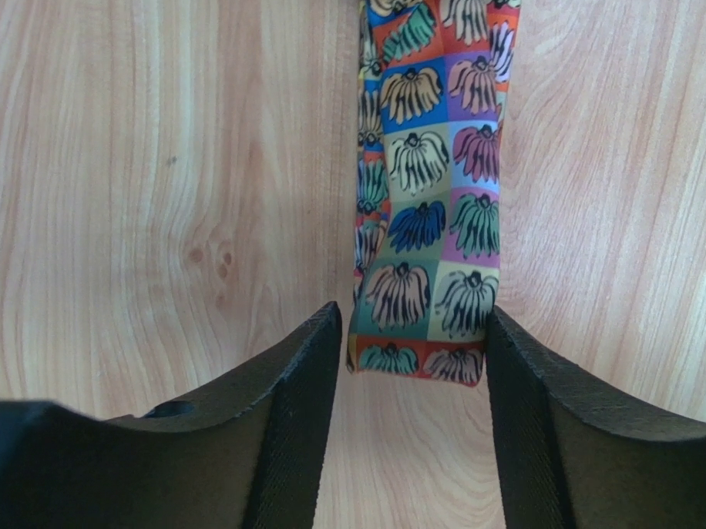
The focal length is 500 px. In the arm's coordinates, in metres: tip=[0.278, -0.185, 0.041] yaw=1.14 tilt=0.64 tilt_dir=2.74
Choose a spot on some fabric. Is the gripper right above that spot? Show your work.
Fabric: pixel (437, 35)
Going straight down, the gripper lands at: (412, 320)
Gap right in the picture ≈ 0.006 m
Gap up in the picture ≈ 0.082 m
Picture right, in the arm's axes = (cos(yaw), sin(yaw)) = (cos(1.14), sin(1.14)) = (0.418, 0.909)
Picture up, in the arm's axes = (-sin(yaw), cos(yaw)) = (-0.909, 0.418)
Move = gap right × picture right + gap up × picture up = 0.006 × (0.418, 0.909) + 0.082 × (-0.909, 0.418) = (-0.072, 0.040) m
New position = tip + move = (0.278, -0.185) + (-0.072, 0.040) = (0.206, -0.145) m
Distance to move = √((-0.072)² + 0.040²) = 0.082 m
Lined up (within 0.02 m)? 0.082 ≥ 0.02, so no
